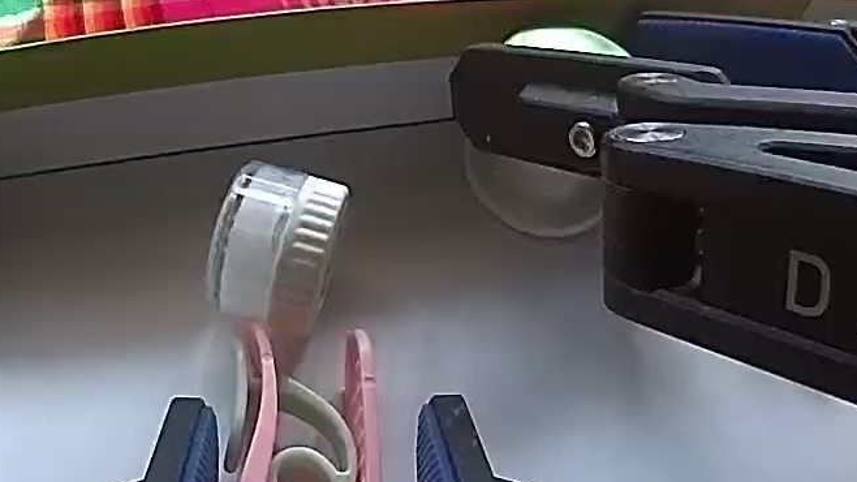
**Question:** Scanning the photo from top to bottom, do you reach the pink clip before the small white-capped bottle near (x=278, y=229)? Return JSON.
**Answer:** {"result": "no"}

**Question:** Once the picture is rotated 180 degrees, which would have the smaller top-origin y pixel value, the small white-capped bottle near (x=278, y=229) or the pink clip? Return JSON.
**Answer:** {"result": "the pink clip"}

